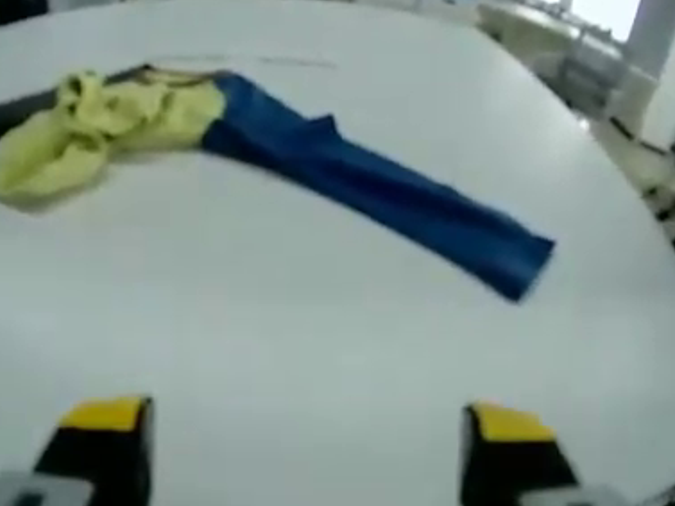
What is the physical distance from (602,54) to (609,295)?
2.668m

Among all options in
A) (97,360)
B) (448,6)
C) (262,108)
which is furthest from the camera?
(448,6)

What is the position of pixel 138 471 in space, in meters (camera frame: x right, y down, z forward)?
(-0.046, 0.054, 0.070)

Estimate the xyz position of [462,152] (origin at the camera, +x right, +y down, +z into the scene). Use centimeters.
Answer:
(13.9, -10.7, 38.6)

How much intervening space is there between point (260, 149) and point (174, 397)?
21.3 cm

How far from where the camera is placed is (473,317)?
0.786 feet

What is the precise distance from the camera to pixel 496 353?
222 millimetres

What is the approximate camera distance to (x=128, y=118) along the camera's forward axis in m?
0.296

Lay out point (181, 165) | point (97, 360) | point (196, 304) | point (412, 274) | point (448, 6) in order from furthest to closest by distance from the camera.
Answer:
point (448, 6) > point (181, 165) > point (412, 274) > point (196, 304) > point (97, 360)

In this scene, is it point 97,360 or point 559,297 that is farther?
point 559,297

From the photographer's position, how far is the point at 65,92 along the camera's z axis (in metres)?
0.275

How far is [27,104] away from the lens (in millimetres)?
364

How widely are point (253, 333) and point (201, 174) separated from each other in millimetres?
161

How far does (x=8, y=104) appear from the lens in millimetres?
362

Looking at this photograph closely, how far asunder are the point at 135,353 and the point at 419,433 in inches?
6.45

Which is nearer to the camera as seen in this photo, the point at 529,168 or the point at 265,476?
the point at 265,476

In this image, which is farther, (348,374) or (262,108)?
(262,108)

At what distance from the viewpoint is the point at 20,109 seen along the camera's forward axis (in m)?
0.354

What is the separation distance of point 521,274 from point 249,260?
20.3 centimetres

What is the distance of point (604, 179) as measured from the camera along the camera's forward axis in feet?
1.365

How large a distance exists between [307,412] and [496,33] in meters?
3.038

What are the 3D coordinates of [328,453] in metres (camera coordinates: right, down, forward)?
(-0.002, 0.101, 0.170)

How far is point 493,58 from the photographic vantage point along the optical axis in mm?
729
